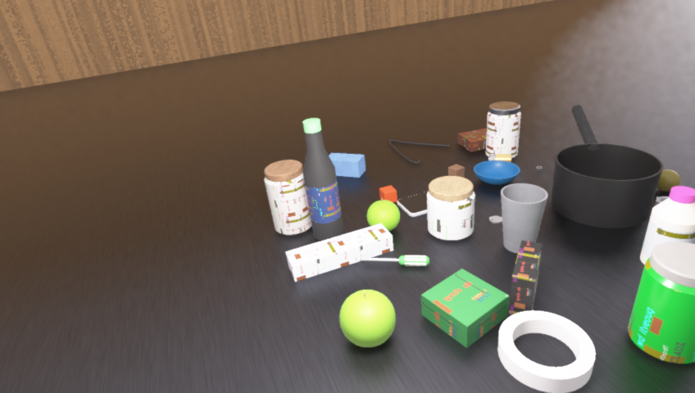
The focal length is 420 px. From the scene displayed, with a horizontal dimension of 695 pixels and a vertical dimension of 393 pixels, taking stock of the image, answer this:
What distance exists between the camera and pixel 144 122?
1749 millimetres

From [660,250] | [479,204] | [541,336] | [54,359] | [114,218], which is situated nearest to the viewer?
[660,250]

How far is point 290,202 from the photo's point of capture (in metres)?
0.80

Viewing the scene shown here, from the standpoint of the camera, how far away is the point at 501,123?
99.6 cm

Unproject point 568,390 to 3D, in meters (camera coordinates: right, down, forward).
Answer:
(0.251, 0.221, 0.479)

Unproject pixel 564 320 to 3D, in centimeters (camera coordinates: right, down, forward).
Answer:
(28.0, 16.0, 54.3)

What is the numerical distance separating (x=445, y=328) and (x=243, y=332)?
0.29 m

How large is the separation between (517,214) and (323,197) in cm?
33.1

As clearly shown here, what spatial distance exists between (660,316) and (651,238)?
0.20 meters

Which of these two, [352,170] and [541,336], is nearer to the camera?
[541,336]

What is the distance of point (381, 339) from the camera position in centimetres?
54.2

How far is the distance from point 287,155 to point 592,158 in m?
0.78

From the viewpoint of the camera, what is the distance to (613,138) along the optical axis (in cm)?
108.7

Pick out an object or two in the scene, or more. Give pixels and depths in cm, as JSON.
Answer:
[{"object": "cup", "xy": [520, 214], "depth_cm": 66.9}, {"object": "bowl", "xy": [497, 172], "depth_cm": 97.7}]

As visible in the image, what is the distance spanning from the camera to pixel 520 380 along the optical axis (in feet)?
1.63

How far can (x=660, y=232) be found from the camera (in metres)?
0.62

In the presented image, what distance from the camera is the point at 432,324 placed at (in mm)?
593

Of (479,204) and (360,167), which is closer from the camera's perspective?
(479,204)
